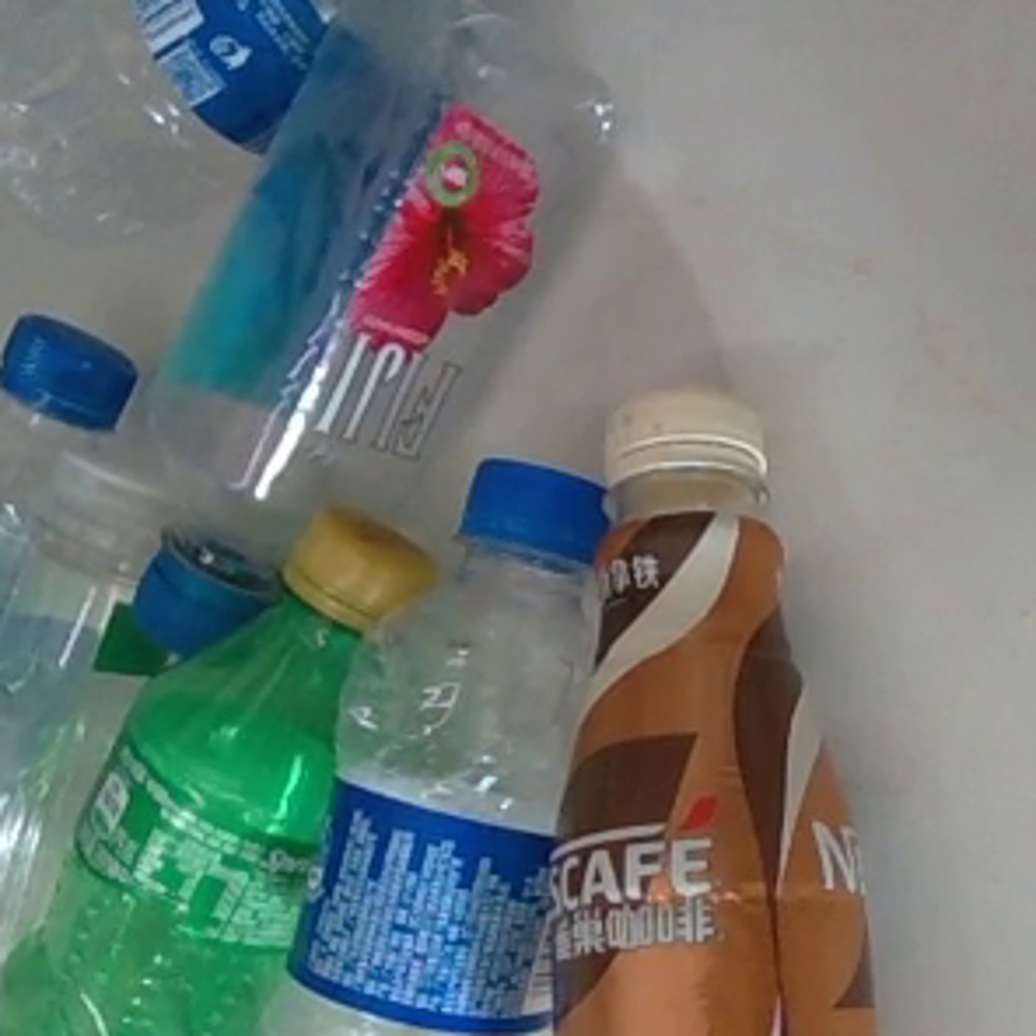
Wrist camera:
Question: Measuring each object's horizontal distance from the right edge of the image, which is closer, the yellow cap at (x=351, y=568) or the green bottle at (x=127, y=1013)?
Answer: the yellow cap

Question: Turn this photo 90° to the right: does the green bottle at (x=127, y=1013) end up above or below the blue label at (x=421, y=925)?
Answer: above

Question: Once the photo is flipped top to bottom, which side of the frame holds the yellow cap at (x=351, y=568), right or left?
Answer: left

